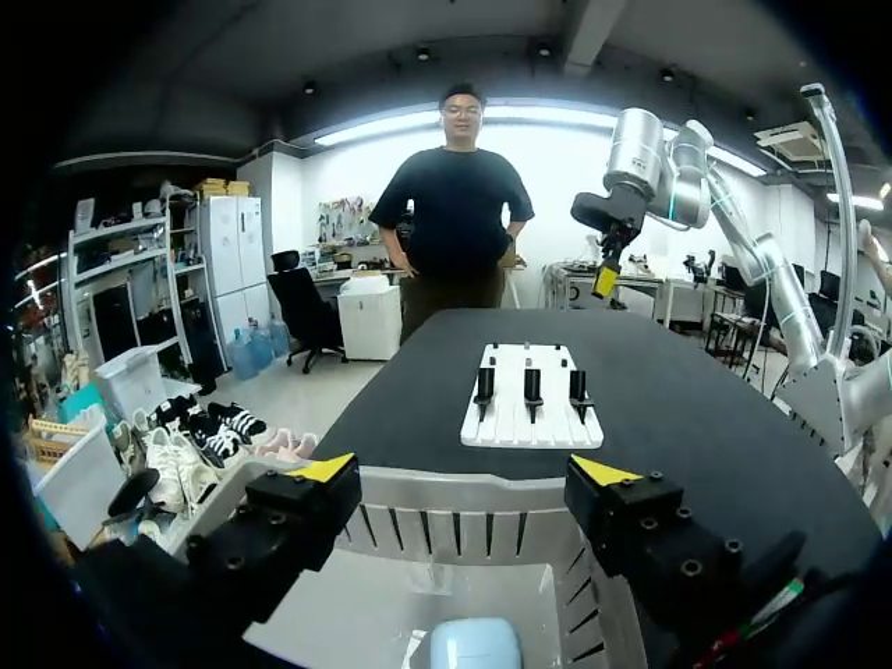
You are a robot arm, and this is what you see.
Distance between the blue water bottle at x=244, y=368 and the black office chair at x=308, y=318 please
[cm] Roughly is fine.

Just about 85 cm.

